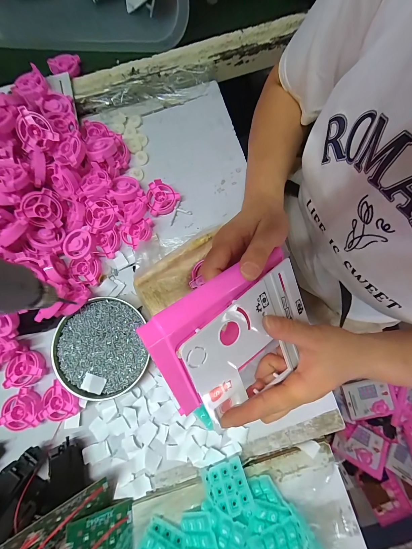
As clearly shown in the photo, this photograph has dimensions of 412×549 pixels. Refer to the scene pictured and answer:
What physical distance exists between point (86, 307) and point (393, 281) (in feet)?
1.244

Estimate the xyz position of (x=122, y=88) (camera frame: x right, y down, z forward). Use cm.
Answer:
(-14.9, -33.4, 40.5)

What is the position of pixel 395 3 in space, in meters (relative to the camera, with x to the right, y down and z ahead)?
(0.140, -0.200, 0.166)

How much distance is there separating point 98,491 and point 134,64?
65.9 cm

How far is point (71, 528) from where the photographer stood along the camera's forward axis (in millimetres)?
266

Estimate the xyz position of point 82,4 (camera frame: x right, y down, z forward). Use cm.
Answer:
(-24.2, -52.9, 44.3)

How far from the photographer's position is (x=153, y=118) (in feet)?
1.352

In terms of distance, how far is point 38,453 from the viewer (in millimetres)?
298

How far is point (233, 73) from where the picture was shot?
44.8 cm

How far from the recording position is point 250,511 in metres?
0.271

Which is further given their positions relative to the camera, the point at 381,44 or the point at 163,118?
the point at 163,118

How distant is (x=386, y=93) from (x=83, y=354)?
0.431 m

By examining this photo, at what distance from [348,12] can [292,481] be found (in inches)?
20.03

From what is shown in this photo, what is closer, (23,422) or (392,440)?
(23,422)

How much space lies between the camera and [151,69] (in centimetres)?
41.1

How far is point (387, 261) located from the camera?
0.694 feet

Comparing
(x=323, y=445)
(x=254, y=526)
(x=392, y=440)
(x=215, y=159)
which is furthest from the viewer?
(x=392, y=440)

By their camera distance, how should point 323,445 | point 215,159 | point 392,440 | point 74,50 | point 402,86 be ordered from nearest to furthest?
point 402,86 < point 323,445 < point 215,159 < point 74,50 < point 392,440

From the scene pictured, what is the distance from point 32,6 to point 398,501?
1.756 m

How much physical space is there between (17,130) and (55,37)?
29.8cm

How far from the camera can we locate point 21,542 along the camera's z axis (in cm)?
23.0

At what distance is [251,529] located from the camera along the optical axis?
0.265 m
